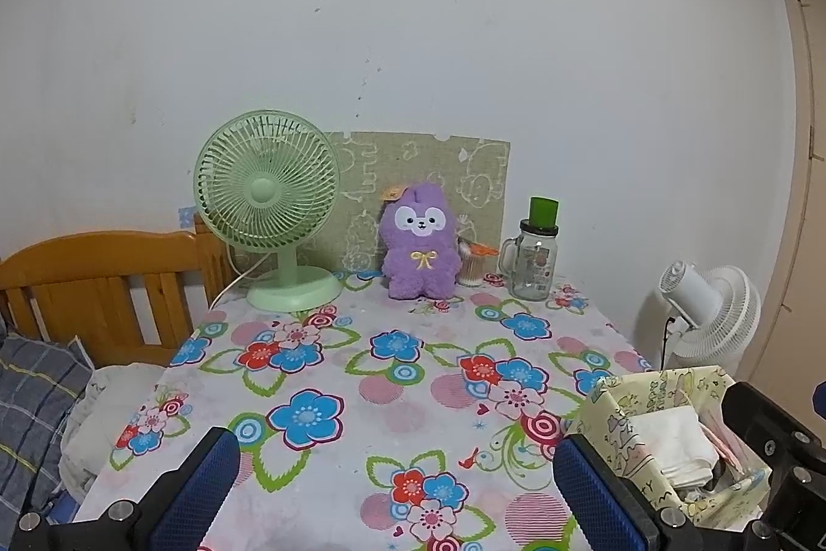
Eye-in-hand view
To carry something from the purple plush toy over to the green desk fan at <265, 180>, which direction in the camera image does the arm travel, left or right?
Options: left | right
left
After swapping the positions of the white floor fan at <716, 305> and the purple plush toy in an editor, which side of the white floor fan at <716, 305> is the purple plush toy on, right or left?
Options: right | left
right
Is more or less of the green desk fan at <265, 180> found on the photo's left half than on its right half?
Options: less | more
more
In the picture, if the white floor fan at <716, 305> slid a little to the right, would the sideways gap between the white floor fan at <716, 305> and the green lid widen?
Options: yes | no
yes
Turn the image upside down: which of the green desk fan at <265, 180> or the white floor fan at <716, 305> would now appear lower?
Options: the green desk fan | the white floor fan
the green desk fan
